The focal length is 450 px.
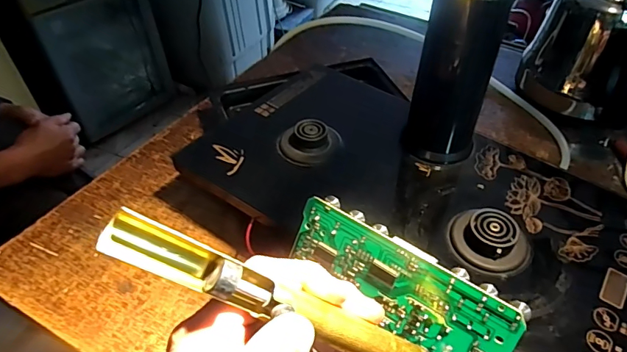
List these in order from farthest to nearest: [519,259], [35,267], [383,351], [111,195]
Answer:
[111,195], [35,267], [519,259], [383,351]

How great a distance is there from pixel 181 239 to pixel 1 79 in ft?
4.578

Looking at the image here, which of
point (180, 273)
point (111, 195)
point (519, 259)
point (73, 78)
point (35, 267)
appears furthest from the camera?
point (73, 78)

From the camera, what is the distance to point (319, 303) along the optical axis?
21.1 cm

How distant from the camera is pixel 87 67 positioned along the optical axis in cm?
161.1

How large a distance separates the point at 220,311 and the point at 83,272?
0.211 m

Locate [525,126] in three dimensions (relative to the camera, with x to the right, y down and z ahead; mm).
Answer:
(242, -57, 496)

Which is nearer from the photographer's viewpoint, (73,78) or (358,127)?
(358,127)

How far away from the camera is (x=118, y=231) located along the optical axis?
182 millimetres

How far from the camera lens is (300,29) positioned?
2.123 feet

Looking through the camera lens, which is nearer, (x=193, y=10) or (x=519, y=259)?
(x=519, y=259)

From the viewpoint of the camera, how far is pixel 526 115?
510 millimetres

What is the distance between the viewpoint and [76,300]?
34.4 centimetres

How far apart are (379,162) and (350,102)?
0.285ft

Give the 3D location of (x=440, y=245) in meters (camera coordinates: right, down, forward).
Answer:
(0.092, 0.051, 0.317)

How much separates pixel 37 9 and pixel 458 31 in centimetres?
136.0

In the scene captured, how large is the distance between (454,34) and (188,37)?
1519mm

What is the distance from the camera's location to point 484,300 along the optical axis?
24.5 centimetres

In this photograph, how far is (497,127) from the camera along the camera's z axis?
1.623 ft

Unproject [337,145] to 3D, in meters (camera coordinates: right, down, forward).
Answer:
(0.022, -0.027, 0.394)

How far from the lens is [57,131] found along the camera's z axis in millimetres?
777

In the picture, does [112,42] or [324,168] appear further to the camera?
[112,42]

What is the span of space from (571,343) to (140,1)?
1.659 m
